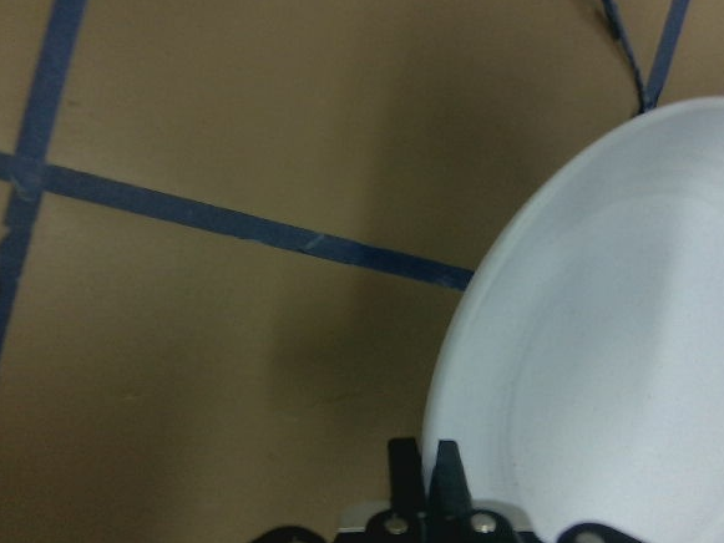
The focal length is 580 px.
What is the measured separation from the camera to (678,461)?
0.219m

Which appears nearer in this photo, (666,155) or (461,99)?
(666,155)

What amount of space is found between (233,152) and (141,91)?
0.038 m

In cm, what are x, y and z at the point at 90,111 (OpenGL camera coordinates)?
(-9.5, 5.6, -20.4)

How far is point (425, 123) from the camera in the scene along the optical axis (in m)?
0.239

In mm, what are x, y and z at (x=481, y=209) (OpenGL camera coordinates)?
(52, 27, -251)

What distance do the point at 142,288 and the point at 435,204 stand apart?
0.121 metres

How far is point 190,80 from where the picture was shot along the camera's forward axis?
0.694 ft

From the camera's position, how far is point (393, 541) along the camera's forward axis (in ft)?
0.357

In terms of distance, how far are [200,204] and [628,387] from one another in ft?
0.563

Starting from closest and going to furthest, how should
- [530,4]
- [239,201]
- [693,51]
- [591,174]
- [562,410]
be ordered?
[591,174]
[562,410]
[239,201]
[530,4]
[693,51]

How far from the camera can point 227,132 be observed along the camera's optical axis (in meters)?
0.218

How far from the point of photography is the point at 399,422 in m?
0.254

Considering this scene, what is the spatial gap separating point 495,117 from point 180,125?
129 millimetres

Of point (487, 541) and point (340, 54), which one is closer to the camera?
point (487, 541)

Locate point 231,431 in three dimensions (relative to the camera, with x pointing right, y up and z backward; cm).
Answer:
(-5.2, -6.4, -23.3)

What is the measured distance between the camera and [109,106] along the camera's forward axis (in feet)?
0.674

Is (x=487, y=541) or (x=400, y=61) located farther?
(x=400, y=61)

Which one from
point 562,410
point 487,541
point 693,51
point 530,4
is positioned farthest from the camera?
point 693,51

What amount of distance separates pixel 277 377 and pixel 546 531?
4.53 inches

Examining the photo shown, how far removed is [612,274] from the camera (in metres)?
0.197

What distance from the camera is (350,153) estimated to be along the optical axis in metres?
0.232

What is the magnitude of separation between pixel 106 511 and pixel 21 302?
3.38 inches
